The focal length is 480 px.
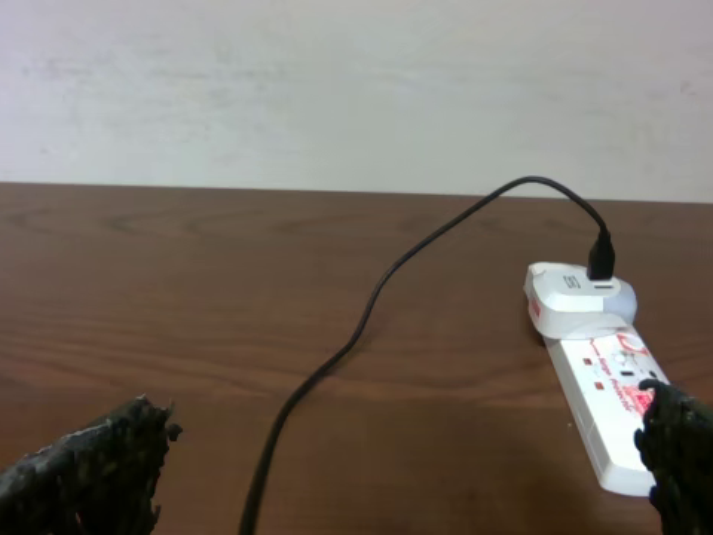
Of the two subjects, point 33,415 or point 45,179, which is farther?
point 45,179

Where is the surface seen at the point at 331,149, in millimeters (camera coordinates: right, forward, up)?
(-29, 603, 147)

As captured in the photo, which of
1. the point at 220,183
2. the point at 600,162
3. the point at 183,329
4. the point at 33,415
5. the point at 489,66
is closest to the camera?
the point at 33,415

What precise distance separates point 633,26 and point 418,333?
423 mm

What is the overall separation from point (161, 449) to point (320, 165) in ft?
1.780

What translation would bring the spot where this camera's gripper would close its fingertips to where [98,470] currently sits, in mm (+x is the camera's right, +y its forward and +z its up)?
(-47, -17, 3)

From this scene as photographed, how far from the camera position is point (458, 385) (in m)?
0.329

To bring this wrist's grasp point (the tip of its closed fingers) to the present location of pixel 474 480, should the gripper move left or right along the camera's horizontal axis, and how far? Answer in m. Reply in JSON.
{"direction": "right", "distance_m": 0.060}

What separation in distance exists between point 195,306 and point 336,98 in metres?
0.300

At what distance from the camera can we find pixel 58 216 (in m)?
0.586

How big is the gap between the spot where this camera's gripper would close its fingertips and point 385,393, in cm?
23.7

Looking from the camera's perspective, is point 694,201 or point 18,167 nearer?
point 694,201

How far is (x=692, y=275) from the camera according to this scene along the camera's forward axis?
0.440 meters

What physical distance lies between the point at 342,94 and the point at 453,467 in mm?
439

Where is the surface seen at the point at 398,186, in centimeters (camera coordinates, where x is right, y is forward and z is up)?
(5.6, 62.0, 10.5)

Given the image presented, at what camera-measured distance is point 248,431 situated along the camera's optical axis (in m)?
0.304

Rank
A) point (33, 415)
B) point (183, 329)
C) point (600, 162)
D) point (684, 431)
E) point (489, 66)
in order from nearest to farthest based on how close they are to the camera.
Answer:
1. point (684, 431)
2. point (33, 415)
3. point (183, 329)
4. point (489, 66)
5. point (600, 162)

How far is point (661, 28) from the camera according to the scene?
1.636 ft

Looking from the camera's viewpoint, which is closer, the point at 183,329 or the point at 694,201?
the point at 183,329

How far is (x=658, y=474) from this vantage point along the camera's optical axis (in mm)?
86

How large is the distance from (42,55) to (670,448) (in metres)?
0.704

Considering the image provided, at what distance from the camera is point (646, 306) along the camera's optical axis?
403 millimetres

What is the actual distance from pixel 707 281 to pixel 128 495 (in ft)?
1.671

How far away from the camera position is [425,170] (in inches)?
23.88

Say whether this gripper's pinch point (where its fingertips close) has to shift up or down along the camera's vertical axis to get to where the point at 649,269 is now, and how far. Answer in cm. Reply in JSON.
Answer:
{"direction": "up", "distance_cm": 3.2}

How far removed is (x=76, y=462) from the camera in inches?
2.97

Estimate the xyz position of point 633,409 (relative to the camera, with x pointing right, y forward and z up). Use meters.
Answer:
(0.165, 0.276, -0.085)
